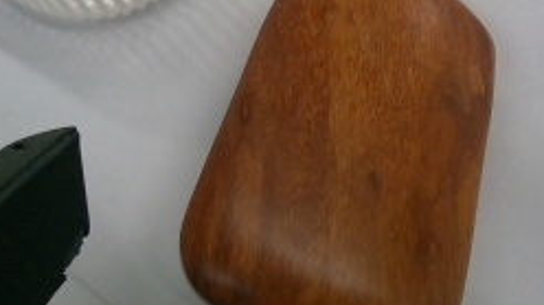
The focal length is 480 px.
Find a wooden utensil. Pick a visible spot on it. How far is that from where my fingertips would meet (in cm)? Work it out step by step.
Where the fingertips would meet: pixel (311, 148), depth ~ 11.2 cm
Wooden utensil: pixel (327, 231), depth ~ 13.1 cm
Ahead = object depth - fingertip depth = 13.1 - 11.2 = 1.9 cm
Right of the fingertips ~ 0.6 cm
Down from the fingertips ~ 2.4 cm
Straight-line distance = sqrt(ahead**2 + right**2 + down**2) = sqrt(1.9**2 + 0.6**2 + 2.4**2) = 3.1 cm
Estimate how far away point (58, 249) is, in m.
0.080
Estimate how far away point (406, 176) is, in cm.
13.8
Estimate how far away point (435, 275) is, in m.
0.131
